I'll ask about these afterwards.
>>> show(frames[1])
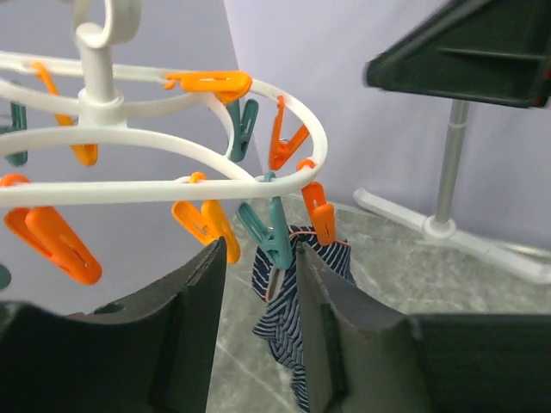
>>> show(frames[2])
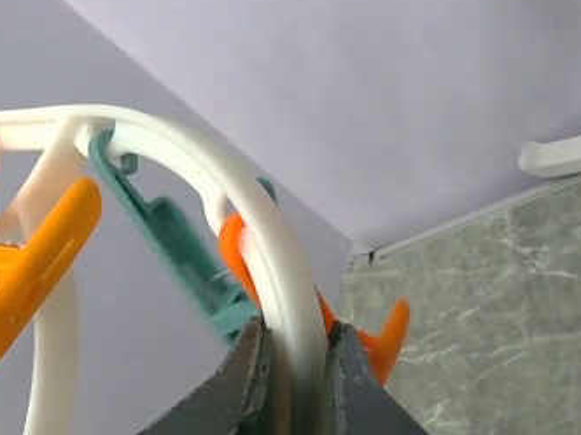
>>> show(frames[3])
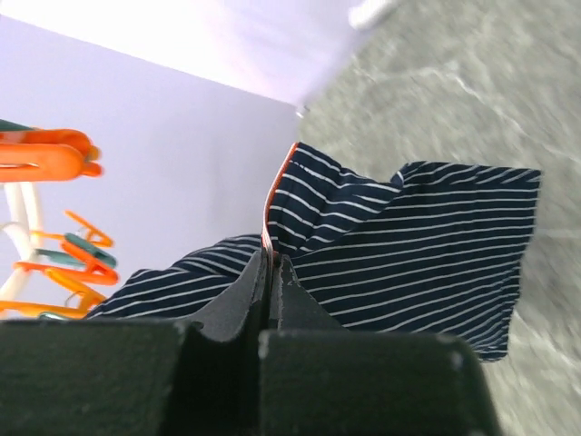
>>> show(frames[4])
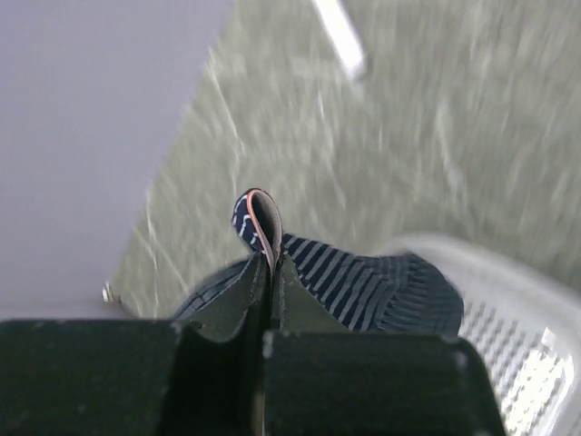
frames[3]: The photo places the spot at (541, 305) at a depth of 32.9 centimeters.
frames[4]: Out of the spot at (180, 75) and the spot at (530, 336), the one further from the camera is the spot at (180, 75).
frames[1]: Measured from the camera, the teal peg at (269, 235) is 24.1 centimeters away.
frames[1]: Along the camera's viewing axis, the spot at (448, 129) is 48.1 centimeters out.
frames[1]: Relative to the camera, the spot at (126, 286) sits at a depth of 56.0 centimeters.
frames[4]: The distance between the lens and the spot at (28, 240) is 50.5 centimeters.
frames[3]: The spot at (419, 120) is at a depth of 49.0 centimeters.
